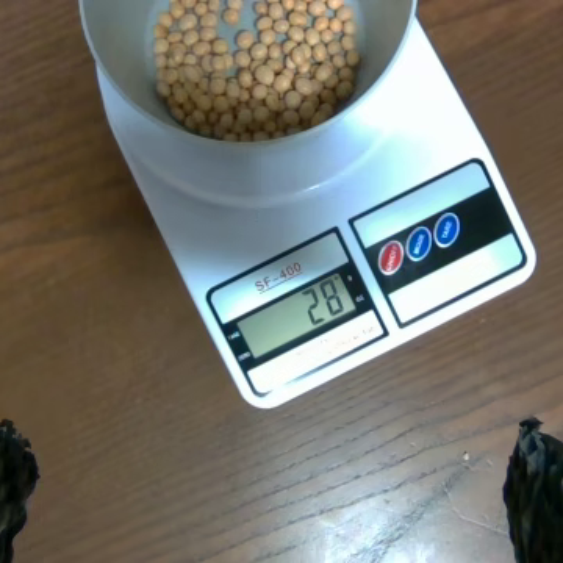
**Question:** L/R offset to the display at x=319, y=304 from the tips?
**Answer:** 2.2 cm right.

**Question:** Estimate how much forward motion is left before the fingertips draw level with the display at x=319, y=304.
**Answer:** 13.4 cm.

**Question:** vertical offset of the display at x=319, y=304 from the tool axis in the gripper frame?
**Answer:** 3.9 cm down.

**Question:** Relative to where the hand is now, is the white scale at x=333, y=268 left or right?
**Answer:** Right.

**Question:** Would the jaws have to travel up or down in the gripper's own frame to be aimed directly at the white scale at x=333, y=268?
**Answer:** Down.

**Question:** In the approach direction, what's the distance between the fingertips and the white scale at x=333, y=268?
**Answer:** 14.1 cm.

